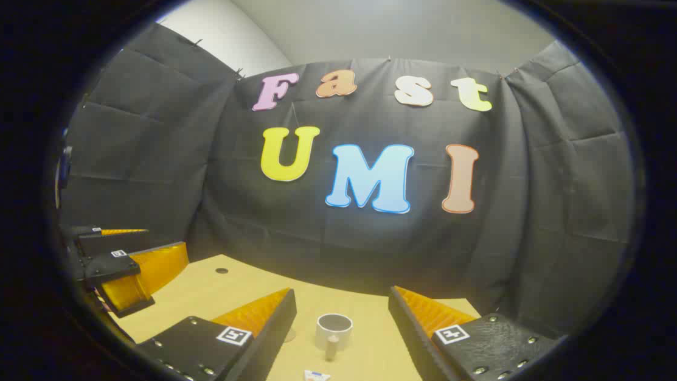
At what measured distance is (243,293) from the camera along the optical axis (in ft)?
1.596

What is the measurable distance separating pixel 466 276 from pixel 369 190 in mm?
587

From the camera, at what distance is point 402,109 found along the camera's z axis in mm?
838

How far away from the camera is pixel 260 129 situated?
99.3 centimetres

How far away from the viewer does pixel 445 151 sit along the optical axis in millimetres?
721

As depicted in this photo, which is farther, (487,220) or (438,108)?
(438,108)

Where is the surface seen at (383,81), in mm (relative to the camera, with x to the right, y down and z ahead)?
(243, -698, 916)

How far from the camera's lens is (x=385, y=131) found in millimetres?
831

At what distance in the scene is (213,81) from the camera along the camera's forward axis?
2.888 ft

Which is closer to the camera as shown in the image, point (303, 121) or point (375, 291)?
point (375, 291)

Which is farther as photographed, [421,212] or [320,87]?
[320,87]

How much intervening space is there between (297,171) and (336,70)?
2.574 feet

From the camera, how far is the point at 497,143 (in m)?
0.670

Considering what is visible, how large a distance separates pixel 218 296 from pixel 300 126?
0.920 meters

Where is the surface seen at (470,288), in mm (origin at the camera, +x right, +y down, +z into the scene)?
(549, 455, 577)

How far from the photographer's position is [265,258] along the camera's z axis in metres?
0.830

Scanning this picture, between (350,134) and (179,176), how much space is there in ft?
3.208
